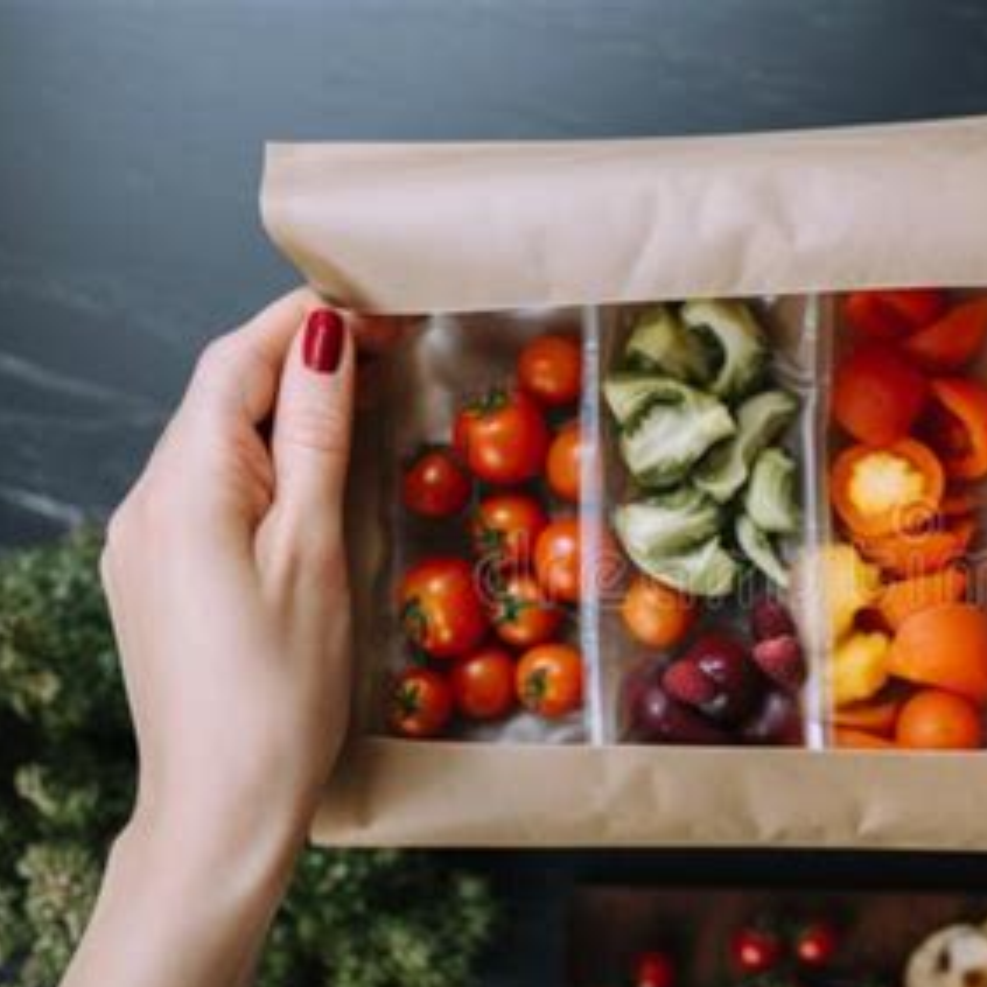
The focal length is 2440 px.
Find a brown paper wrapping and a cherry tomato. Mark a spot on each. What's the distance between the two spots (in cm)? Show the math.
Brown paper wrapping: pixel (831, 243), depth ≈ 64.8 cm
Cherry tomato: pixel (442, 607), depth ≈ 69.7 cm
Offset in the image plane ≈ 14.7 cm
Depth offset = 69.7 − 64.8 = 4.9 cm
Straight-line distance = √(offset in the image plane² + depth offset²) = √(14.7² + 4.9²) = 15.5 cm
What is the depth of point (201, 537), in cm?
64.5
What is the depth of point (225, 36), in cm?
80.5
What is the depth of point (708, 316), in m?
0.69
